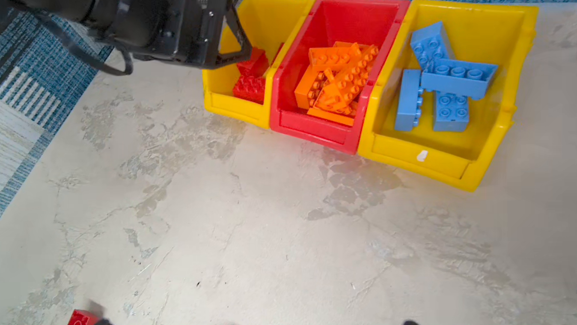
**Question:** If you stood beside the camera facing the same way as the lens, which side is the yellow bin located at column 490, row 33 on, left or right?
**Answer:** Right

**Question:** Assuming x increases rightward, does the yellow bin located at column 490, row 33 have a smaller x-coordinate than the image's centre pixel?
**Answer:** No

